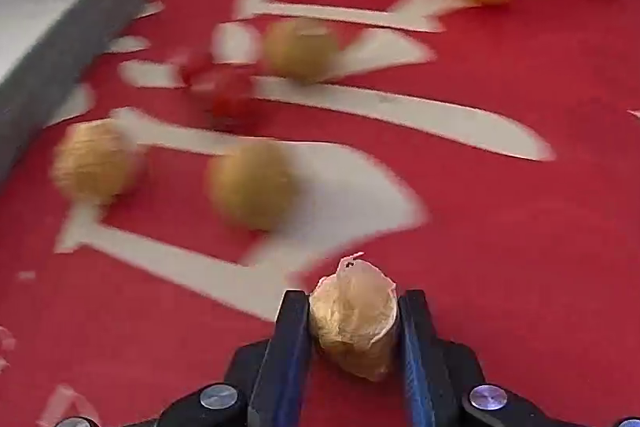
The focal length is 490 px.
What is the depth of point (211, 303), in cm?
13.7
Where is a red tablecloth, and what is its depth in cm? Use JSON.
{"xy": [624, 271], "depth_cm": 12.8}
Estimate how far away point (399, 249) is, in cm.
14.2
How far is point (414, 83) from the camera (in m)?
0.18
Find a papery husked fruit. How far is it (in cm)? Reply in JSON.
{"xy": [354, 329], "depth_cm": 10.3}
